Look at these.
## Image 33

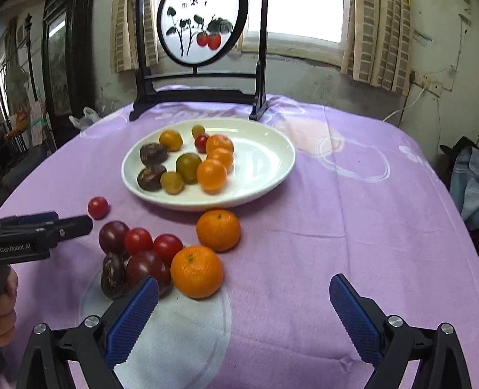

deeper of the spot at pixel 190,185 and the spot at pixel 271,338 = The spot at pixel 190,185.
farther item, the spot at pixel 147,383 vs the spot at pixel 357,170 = The spot at pixel 357,170.
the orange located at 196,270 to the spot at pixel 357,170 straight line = 30.5 centimetres.
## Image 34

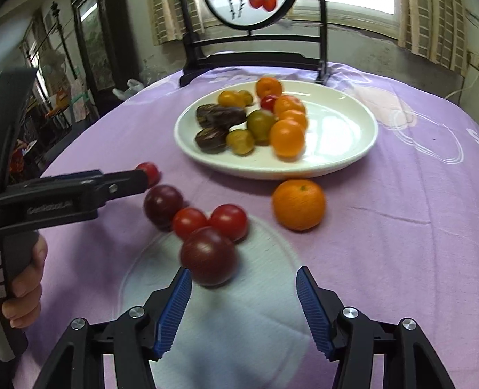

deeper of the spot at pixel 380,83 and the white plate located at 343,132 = The spot at pixel 380,83.
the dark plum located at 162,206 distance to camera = 17.0 centimetres.
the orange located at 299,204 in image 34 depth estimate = 15.5 centimetres.
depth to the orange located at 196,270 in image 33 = 15.7 centimetres.
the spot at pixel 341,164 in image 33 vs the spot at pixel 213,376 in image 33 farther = The spot at pixel 341,164 in image 33.
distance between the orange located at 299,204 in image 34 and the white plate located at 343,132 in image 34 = 15.7 centimetres.
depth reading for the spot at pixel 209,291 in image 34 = 14.5 centimetres.
